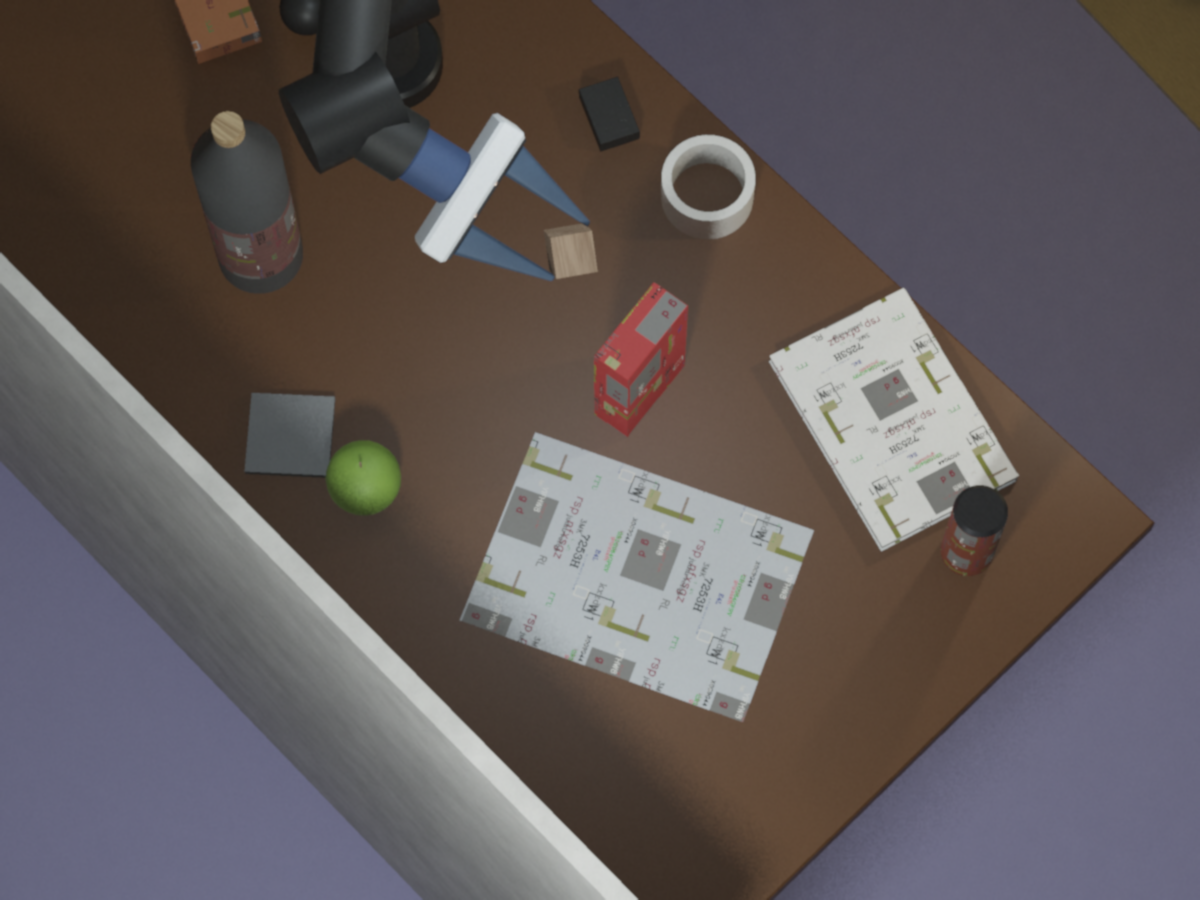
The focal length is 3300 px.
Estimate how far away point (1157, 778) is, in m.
4.175
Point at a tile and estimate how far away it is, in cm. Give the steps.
Pixel: (289, 435)
Edge pixels: (248, 433), (331, 437)
Size in the image = √((331 − 248)² + (437 − 433)²) = 83 px
Actual size ≈ 8.4 cm
Distance from the camera = focal length × actual size / size in the image = 3300 × 8.4 / 83 = 334.0 cm
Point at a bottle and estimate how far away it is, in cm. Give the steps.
Pixel: (247, 204)
Edge pixels: (203, 212), (290, 192)
Size in the image = √((290 − 203)² + (212 − 192)²) = 89 px
Actual size ≈ 8.7 cm
Distance from the camera = focal length × actual size / size in the image = 3300 × 8.7 / 89 = 322.6 cm
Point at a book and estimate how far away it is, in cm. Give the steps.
Pixel: (891, 417)
Edge pixels: (836, 322), (949, 513)
Size in the image = √((949 − 836)² + (513 − 322)²) = 222 px
Actual size ≈ 22.9 cm
Distance from the camera = focal length × actual size / size in the image = 3300 × 22.9 / 222 = 340.4 cm
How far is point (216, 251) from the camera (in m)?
3.328
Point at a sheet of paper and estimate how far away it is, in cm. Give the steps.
Pixel: (638, 576)
Edge pixels: (498, 525), (777, 626)
Size in the image = √((777 − 498)² + (626 − 525)²) = 297 px
Actual size ≈ 29.6 cm
Distance from the camera = focal length × actual size / size in the image = 3300 × 29.6 / 297 = 328.9 cm
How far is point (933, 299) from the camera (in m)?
4.390
